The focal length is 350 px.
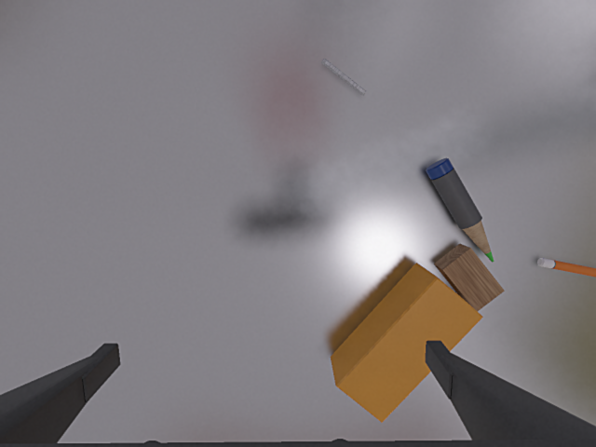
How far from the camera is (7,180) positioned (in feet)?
0.92

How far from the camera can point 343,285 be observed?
29.2cm

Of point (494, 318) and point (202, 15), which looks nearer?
point (202, 15)

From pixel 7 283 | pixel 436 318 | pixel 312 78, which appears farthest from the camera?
pixel 7 283

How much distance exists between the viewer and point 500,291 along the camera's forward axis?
0.27 meters

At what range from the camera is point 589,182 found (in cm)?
28.1

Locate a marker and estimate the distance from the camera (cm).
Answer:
(459, 203), 26.5 cm

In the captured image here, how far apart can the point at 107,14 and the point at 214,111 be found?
106 millimetres

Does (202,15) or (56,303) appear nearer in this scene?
(202,15)

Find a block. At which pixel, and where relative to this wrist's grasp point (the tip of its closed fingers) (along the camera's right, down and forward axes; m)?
(399,340), offset (0.083, 0.039, 0.127)

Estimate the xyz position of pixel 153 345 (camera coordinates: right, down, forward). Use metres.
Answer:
(-0.124, 0.104, 0.298)

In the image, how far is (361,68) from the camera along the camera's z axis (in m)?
0.27

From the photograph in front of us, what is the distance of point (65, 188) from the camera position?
0.28 m

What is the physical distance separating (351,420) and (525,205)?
23.6 centimetres

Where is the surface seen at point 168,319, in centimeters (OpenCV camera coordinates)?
(-11.1, 8.2, 29.5)

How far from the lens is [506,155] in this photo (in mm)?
278

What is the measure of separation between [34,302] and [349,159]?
289 millimetres

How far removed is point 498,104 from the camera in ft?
0.90

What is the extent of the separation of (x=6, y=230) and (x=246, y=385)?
237 millimetres
